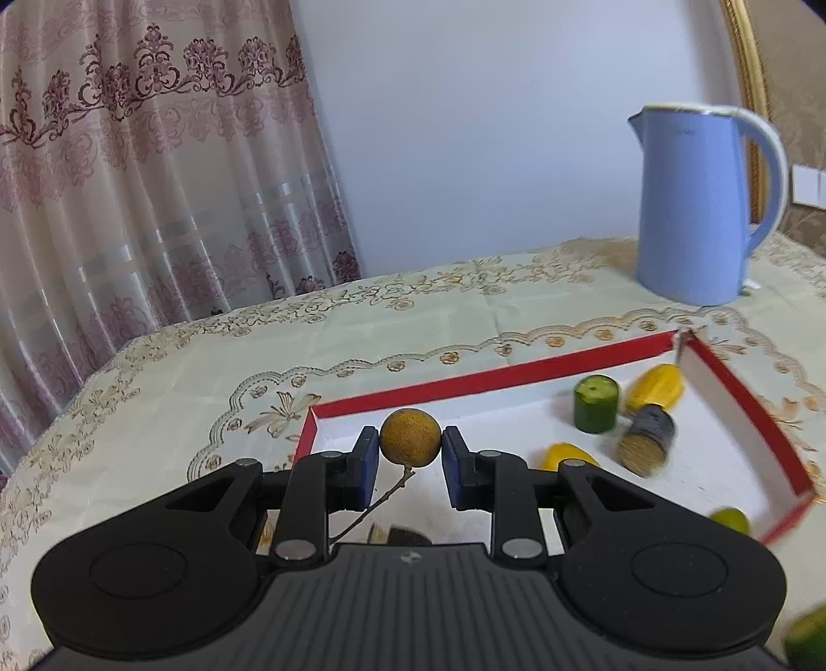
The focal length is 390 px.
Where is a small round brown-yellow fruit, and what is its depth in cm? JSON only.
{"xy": [411, 434], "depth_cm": 14.0}
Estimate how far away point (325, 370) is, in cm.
40.4
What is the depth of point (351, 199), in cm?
125.1
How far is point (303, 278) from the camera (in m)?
1.23
